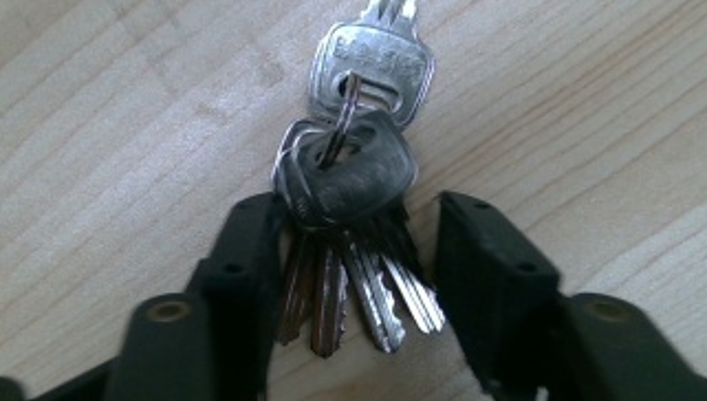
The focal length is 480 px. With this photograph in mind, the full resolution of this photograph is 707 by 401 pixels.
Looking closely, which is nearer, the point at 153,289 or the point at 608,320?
the point at 608,320

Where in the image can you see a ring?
[351,91]

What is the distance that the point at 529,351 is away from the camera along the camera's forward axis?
76 millimetres

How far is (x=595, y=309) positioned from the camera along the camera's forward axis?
72 mm

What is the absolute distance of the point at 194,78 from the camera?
10.5 centimetres

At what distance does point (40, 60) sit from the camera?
0.102 meters

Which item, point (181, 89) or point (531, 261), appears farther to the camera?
point (181, 89)

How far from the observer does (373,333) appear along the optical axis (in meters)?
0.113

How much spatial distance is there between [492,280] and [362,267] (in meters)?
0.026

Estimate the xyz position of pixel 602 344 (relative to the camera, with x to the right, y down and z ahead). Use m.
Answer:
(0.032, 0.019, 0.065)

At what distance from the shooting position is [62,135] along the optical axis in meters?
0.104

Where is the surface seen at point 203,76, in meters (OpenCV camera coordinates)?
(-0.034, -0.028, 0.105)

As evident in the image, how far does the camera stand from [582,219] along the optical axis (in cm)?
11.5

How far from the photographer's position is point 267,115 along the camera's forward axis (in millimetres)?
107

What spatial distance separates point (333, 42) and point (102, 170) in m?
0.060

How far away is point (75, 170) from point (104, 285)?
0.028 m

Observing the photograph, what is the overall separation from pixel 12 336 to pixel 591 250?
13.9 centimetres
